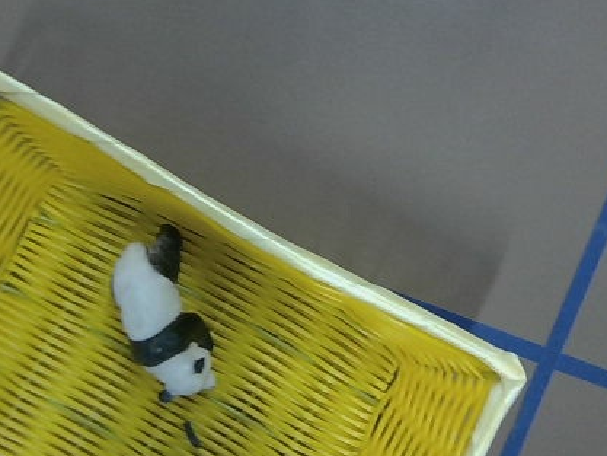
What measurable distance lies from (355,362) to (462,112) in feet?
0.474

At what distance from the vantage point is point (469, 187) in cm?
36.4

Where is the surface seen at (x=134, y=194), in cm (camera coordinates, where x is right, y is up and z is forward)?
(-8.2, 1.6, 32.5)

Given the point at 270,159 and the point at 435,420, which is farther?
the point at 270,159

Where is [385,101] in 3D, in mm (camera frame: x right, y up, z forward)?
(44, 68, 359)

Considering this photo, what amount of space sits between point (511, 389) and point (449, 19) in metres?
0.194

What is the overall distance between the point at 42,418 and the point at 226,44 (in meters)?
0.221

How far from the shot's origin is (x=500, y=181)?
1.195ft

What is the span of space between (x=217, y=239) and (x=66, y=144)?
87 mm

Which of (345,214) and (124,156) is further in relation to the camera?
(345,214)

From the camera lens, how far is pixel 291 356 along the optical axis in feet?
1.179

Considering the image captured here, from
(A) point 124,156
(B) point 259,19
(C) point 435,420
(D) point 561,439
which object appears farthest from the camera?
(D) point 561,439

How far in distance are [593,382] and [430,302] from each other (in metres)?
0.100

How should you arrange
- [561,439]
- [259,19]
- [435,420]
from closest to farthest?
[435,420]
[259,19]
[561,439]

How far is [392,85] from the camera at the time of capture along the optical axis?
358 millimetres

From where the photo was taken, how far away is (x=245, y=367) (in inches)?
14.19

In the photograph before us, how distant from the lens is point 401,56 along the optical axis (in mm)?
357

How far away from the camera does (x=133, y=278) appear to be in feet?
1.051

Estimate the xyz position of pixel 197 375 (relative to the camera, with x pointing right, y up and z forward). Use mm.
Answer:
(-53, -73, 339)

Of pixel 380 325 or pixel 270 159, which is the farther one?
pixel 270 159

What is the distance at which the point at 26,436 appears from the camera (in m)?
0.363

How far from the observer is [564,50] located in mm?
359

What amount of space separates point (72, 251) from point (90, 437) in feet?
0.326
